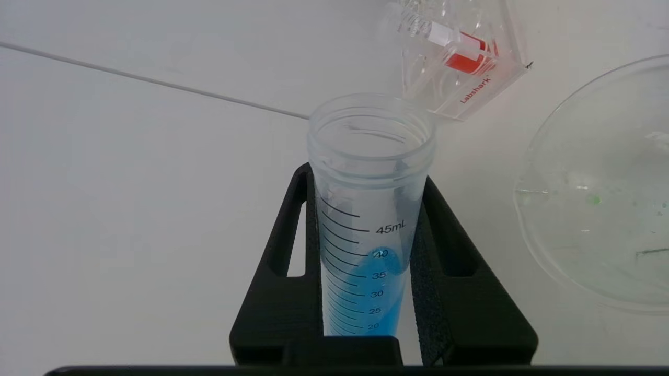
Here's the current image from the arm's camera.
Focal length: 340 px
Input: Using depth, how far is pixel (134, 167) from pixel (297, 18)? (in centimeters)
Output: 28.4
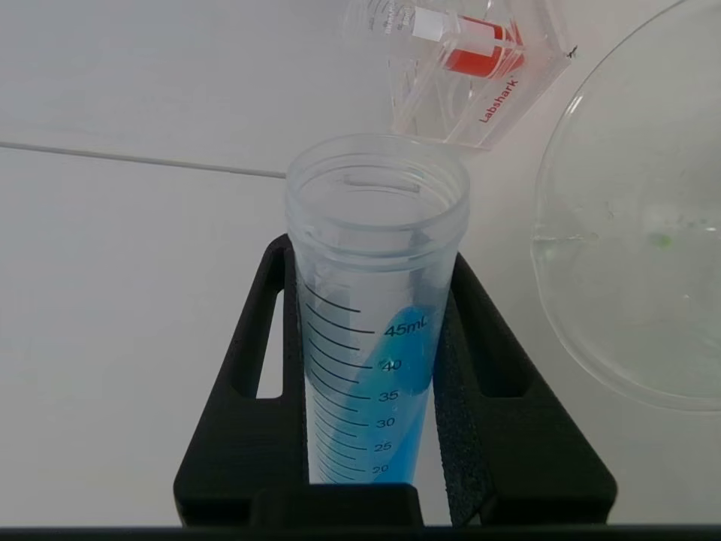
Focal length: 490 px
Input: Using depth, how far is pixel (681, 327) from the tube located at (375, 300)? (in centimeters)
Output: 14.8
